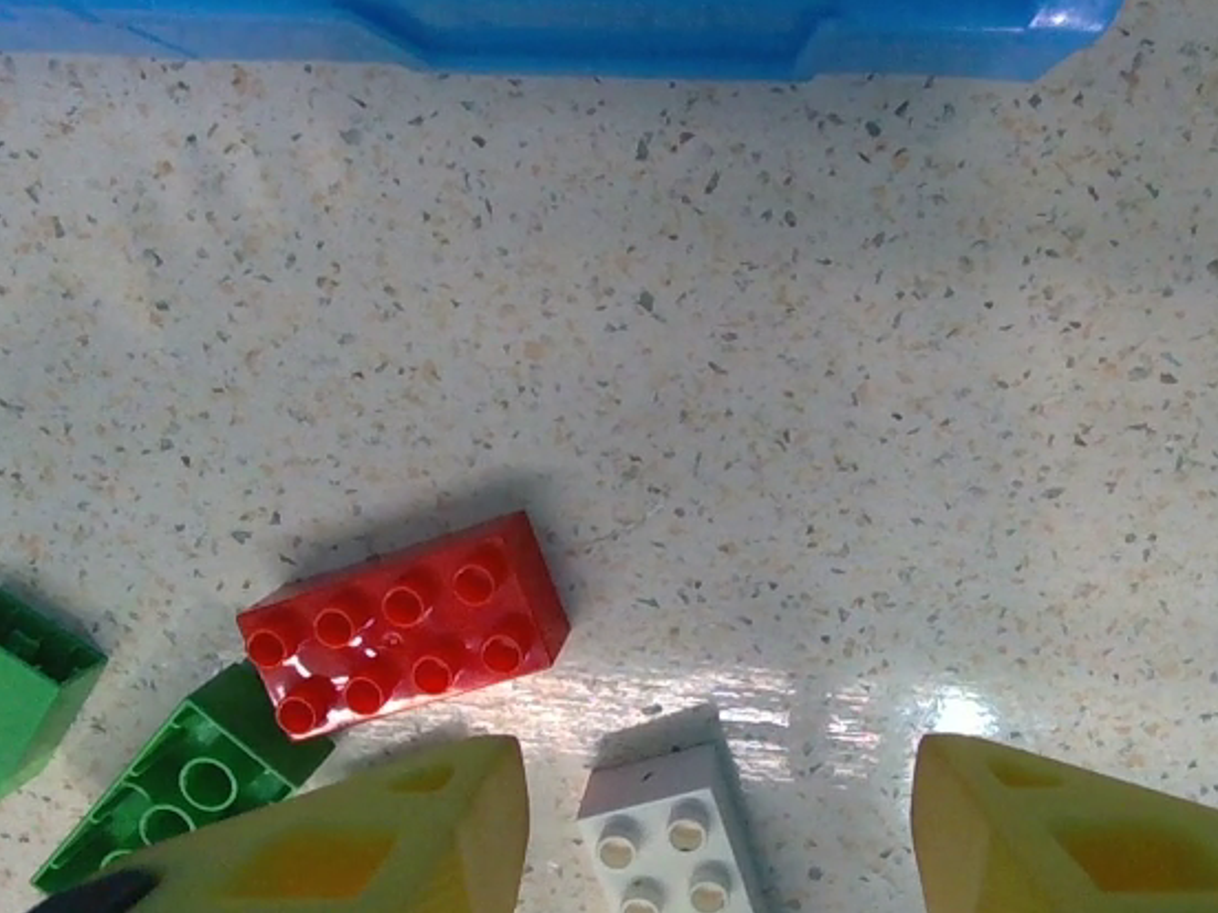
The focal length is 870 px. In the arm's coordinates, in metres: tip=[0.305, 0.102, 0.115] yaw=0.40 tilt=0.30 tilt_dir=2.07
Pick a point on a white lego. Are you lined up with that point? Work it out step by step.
White lego: at (660, 819)
Where the gripper would land: (730, 539)
Offset right in the image ≈ -0.016 m
Offset up in the image ≈ -0.059 m
Image right, in the arm's axes = (cos(yaw), sin(yaw)) = (cos(0.40), sin(0.40)) = (0.921, 0.389)
Image up, in the arm's axes = (-sin(yaw), cos(yaw)) = (-0.389, 0.921)
Move = offset right * image right + offset up * image up = -0.016 * (0.921, 0.389) + (-0.059) * (-0.389, 0.921) = (0.008, -0.061) m
New position = tip + move = (0.305, 0.102) + (0.008, -0.061) = (0.313, 0.041) m
Distance to move = sqrt(0.008^2 + (-0.061)^2) = 0.062 m
Lined up (within 0.02 m)? 0.062 >= 0.02, so no
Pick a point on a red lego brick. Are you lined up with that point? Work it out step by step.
Red lego brick: at (460, 614)
Where the gripper would land: (730, 539)
Offset right in the image ≈ -0.057 m
Offset up in the image ≈ -0.013 m
Image right, in the arm's axes = (cos(yaw), sin(yaw)) = (cos(0.40), sin(0.40)) = (0.921, 0.389)
Image up, in the arm's axes = (-sin(yaw), cos(yaw)) = (-0.389, 0.921)
Move = offset right * image right + offset up * image up = -0.057 * (0.921, 0.389) + (-0.013) * (-0.389, 0.921) = (-0.047, -0.034) m
New position = tip + move = (0.305, 0.102) + (-0.047, -0.034) = (0.258, 0.068) m
Distance to move = sqrt((-0.047)^2 + (-0.034)^2) = 0.058 m
Lined up (within 0.02 m)? 0.058 >= 0.02, so no
